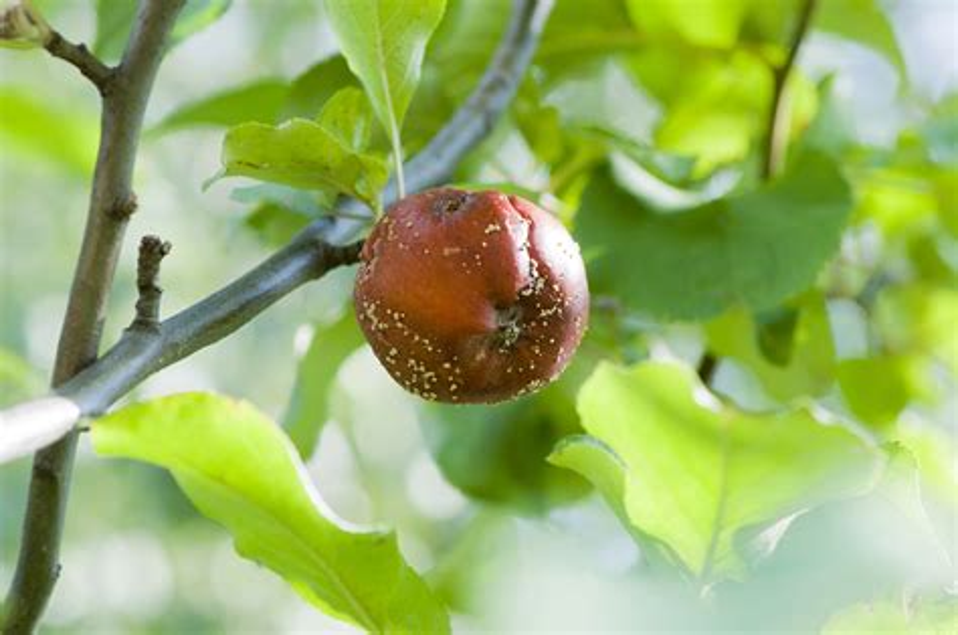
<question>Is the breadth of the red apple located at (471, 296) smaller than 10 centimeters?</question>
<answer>Yep</answer>
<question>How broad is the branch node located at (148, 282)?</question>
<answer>Around 0.6 centimeters</answer>
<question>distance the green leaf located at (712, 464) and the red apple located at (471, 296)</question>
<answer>Around 6.9 centimeters</answer>
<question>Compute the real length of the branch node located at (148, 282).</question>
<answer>Around 2.0 centimeters</answer>
